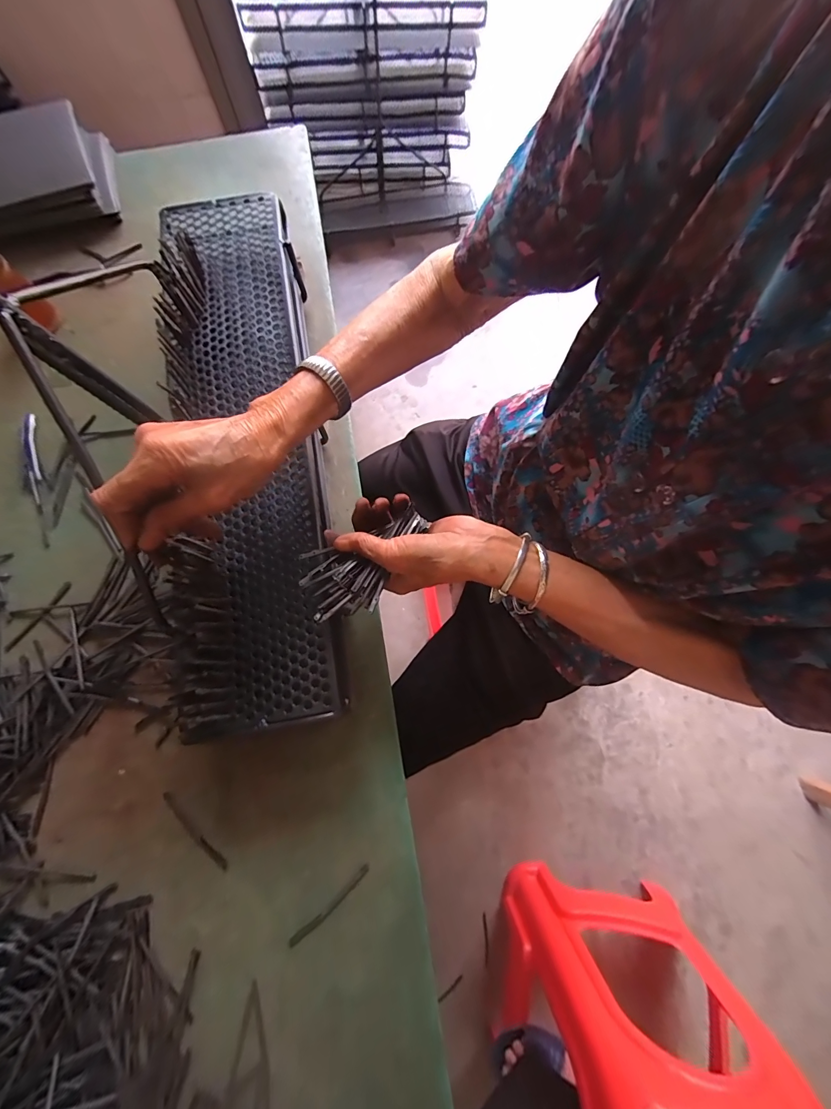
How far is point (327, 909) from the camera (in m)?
0.357
